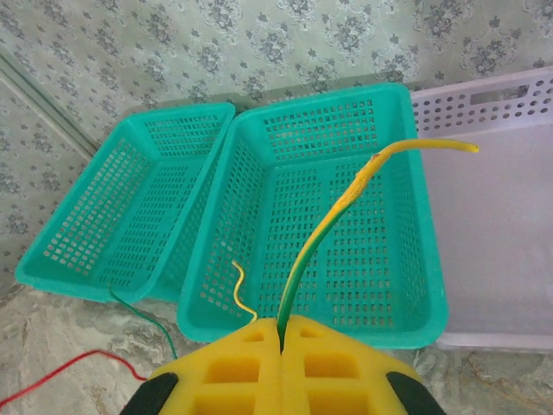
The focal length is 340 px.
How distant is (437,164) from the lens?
48.1 cm

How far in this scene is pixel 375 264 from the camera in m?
0.42

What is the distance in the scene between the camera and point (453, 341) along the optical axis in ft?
0.92

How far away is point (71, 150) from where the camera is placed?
0.80 meters

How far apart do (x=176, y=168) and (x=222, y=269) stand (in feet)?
1.06

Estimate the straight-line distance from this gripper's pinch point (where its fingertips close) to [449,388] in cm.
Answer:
32.3

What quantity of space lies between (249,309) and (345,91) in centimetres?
32.9

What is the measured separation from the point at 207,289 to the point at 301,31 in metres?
0.37

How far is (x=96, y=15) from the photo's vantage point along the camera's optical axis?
536mm

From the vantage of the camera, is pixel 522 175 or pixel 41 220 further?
pixel 41 220

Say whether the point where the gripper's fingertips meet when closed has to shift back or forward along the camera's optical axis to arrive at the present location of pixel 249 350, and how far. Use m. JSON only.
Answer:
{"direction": "back", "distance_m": 0.020}

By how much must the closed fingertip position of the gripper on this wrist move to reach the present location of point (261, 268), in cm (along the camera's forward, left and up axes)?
(38.0, 2.4, -4.9)

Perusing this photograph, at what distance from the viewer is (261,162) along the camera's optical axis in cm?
56.3

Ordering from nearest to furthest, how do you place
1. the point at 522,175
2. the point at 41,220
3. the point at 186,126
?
the point at 522,175
the point at 186,126
the point at 41,220

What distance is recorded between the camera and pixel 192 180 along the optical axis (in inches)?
25.09

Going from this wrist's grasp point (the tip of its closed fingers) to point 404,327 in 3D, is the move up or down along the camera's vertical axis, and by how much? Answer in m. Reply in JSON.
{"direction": "down", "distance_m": 0.094}

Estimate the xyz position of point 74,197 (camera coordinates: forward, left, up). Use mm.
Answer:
(556, 337, 17)

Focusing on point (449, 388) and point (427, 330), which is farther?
point (449, 388)

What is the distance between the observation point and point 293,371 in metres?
0.06

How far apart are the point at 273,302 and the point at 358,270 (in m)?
0.12

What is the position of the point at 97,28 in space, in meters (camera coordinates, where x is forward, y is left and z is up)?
(0.557, 0.301, 0.299)

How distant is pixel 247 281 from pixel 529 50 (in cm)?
46.8

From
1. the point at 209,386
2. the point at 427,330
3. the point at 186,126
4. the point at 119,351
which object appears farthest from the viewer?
the point at 186,126

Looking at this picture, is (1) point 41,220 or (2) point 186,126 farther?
(1) point 41,220

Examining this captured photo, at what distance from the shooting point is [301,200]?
524 millimetres

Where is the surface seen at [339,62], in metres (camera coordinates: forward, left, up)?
(0.501, -0.092, 0.217)

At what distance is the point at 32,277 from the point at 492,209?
622mm
